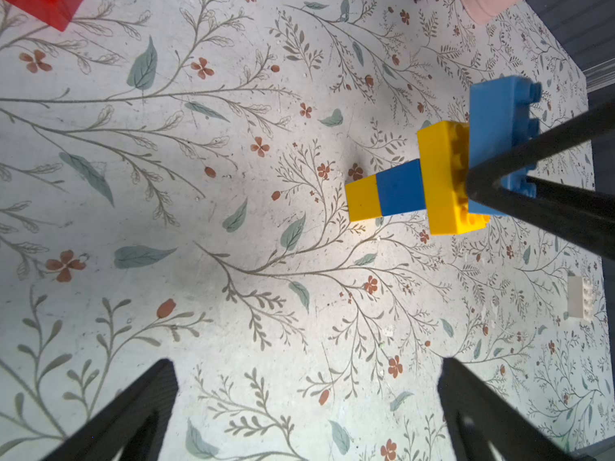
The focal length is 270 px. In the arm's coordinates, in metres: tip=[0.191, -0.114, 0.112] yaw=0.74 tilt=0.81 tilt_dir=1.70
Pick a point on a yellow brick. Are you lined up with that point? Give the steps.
Yellow brick: pixel (442, 139)
Spot straight below the gripper: (226, 321)
Gap right in the picture ≈ 0.079 m
Gap up in the picture ≈ 0.095 m
Picture right, in the arm's axes = (cos(yaw), sin(yaw)) = (cos(0.74), sin(0.74)) = (0.738, 0.674)
Picture up, in the arm's axes = (-sin(yaw), cos(yaw)) = (-0.674, 0.738)
Move = gap right × picture right + gap up × picture up = 0.079 × (0.738, 0.674) + 0.095 × (-0.674, 0.738) = (-0.006, 0.123) m
Goal = tip + move = (0.191, -0.114) + (-0.006, 0.123) = (0.185, 0.009) m
Distance to move = √((-0.006)² + 0.123²) = 0.123 m
Lined up (within 0.02 m)? 0.123 ≥ 0.02, so no
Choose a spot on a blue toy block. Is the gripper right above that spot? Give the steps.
Blue toy block: pixel (399, 181)
Spot straight below the gripper: (226, 321)
Gap right in the picture ≈ 0.093 m
Gap up in the picture ≈ 0.086 m
Picture right, in the arm's axes = (cos(yaw), sin(yaw)) = (cos(0.74), sin(0.74)) = (0.738, 0.674)
Picture up, in the arm's axes = (-sin(yaw), cos(yaw)) = (-0.674, 0.738)
Move = gap right × picture right + gap up × picture up = 0.093 × (0.738, 0.674) + 0.086 × (-0.674, 0.738) = (0.011, 0.126) m
Goal = tip + move = (0.191, -0.114) + (0.011, 0.126) = (0.202, 0.012) m
Distance to move = √(0.011² + 0.126²) = 0.126 m
Lined up (within 0.02 m)? 0.126 ≥ 0.02, so no
